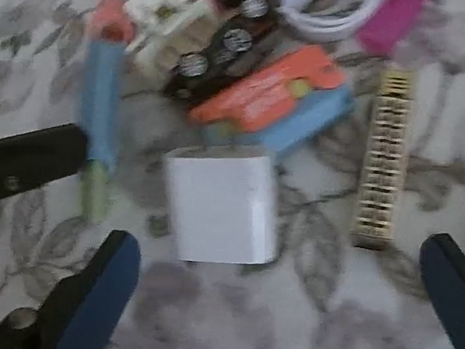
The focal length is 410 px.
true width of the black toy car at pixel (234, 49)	0.02 m.
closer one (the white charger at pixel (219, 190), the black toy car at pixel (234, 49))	The white charger.
